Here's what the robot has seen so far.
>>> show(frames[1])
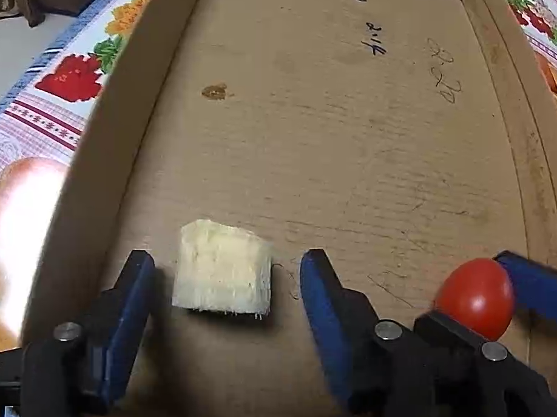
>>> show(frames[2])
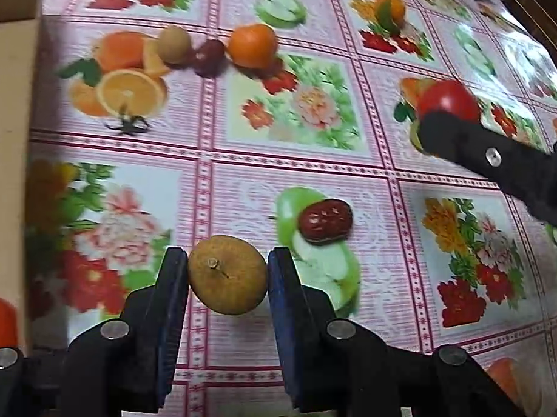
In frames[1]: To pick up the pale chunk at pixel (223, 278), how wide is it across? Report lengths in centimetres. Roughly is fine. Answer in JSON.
{"value_cm": 3}
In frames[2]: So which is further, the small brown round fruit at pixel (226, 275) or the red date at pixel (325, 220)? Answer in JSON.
{"value": "red date"}
